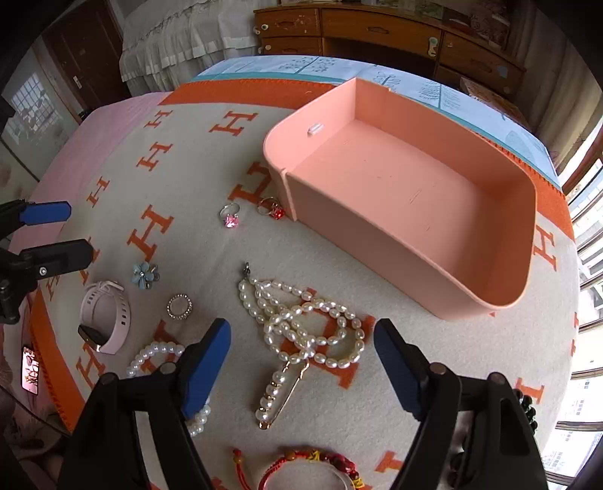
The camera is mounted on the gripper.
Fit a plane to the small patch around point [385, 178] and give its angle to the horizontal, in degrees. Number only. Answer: 1
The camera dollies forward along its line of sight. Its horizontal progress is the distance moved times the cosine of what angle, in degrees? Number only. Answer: 64
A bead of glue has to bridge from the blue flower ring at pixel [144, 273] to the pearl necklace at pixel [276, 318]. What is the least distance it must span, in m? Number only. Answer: 0.07
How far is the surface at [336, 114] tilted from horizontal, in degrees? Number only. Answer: 89
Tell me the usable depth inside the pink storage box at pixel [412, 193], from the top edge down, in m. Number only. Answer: 0.04
